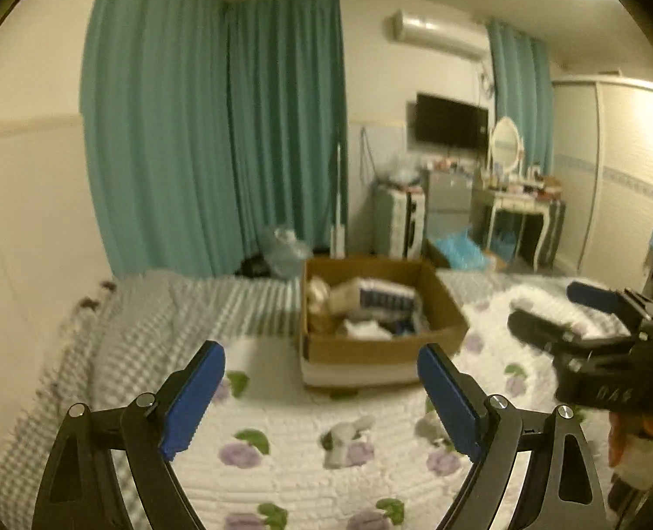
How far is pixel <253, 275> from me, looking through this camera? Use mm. 1872 millimeters
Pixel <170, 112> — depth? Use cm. 92.8 centimeters
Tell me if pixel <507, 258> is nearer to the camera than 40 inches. No
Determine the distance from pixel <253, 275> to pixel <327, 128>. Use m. 1.293 meters
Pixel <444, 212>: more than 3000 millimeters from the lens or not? No
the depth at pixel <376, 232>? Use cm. 214.6 centimeters
